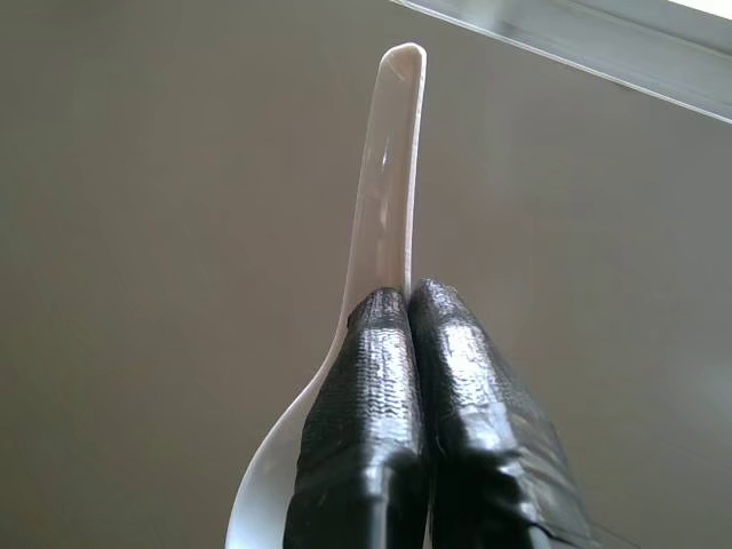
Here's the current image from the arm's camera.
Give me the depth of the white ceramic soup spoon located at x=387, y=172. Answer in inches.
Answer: 4.5
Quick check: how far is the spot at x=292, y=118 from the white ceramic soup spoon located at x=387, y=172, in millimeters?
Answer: 209
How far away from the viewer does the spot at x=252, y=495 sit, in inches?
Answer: 3.9
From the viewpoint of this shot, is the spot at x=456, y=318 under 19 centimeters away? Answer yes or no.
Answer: Yes
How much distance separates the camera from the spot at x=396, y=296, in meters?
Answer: 0.089
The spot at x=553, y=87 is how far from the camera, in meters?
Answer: 0.234
